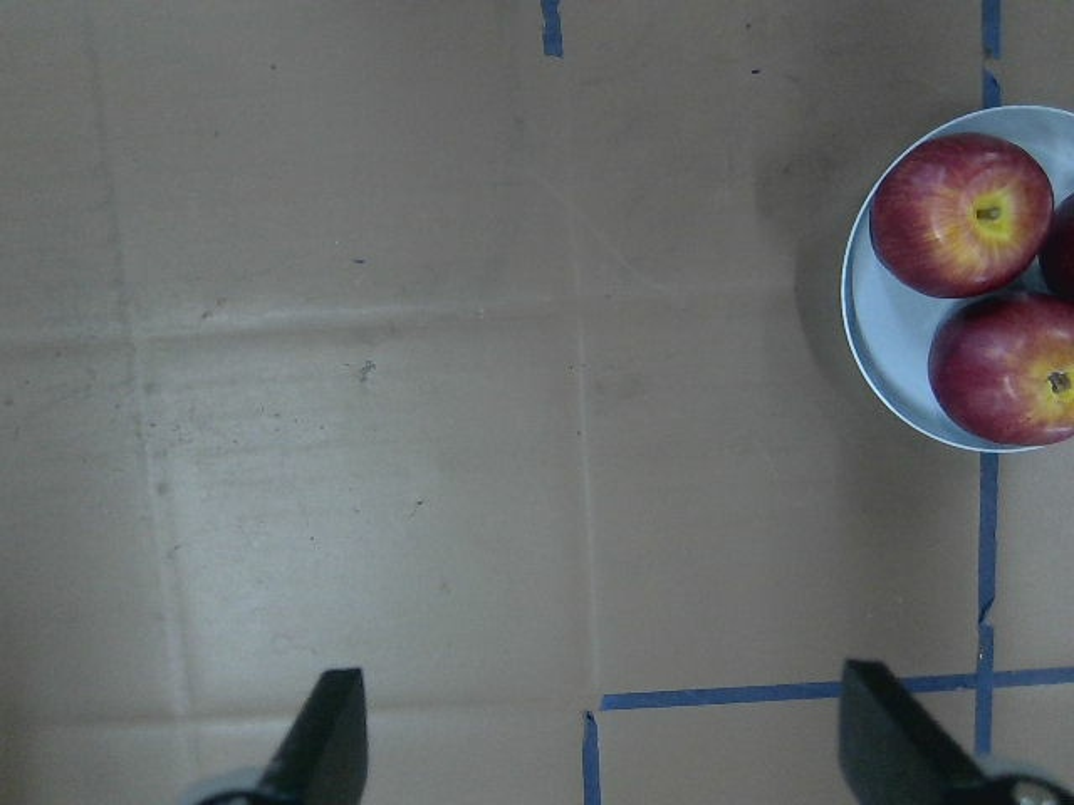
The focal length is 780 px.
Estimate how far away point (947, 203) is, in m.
0.356
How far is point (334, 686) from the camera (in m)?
0.136
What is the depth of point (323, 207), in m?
0.428
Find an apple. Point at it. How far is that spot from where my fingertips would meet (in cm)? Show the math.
Where the fingertips would meet: at (598, 685), depth ≈ 16.0 cm
Apple: at (960, 213), depth ≈ 35.6 cm
Forward = object depth - fingertip depth = 35.6 - 16.0 = 19.6 cm
Right of the fingertips ≈ 18.1 cm
Down from the fingertips ≈ -14.6 cm
Total distance = sqrt(forward^2 + right^2 + down^2) = sqrt(19.6^2 + 18.1^2 + (-14.6)^2) = 30.4 cm
